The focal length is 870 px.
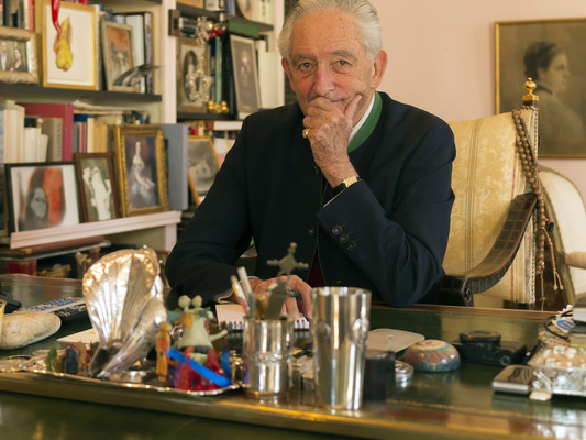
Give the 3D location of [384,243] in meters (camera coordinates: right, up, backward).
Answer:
(0.18, -0.05, -1.77)

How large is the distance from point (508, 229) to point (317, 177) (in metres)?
0.97

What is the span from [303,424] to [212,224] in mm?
1159

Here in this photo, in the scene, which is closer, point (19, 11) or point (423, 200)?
point (423, 200)

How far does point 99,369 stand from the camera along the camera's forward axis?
1150 mm

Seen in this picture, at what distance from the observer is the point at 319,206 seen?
208 cm

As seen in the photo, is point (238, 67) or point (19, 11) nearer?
point (19, 11)

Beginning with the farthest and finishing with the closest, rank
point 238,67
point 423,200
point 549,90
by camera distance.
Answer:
point 549,90
point 238,67
point 423,200

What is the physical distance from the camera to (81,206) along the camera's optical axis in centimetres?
369

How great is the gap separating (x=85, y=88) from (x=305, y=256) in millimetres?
2030

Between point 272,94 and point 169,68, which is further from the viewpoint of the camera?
point 272,94

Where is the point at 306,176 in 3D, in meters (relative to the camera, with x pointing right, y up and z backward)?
(0.03, 0.10, -2.11)

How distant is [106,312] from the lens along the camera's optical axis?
3.81 feet

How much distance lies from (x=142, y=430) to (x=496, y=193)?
7.00 ft

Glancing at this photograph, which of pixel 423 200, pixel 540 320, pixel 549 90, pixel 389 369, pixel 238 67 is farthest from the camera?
pixel 549 90

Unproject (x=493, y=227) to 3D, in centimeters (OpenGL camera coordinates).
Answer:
(67, -2, -294)

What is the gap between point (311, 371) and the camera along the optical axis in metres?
1.13

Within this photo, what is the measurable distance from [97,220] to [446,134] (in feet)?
6.84

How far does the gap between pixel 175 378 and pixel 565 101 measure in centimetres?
547

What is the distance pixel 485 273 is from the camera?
2.45 meters

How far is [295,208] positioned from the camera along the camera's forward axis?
210cm

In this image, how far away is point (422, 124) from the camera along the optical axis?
6.84 feet

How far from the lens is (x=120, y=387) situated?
1104 mm
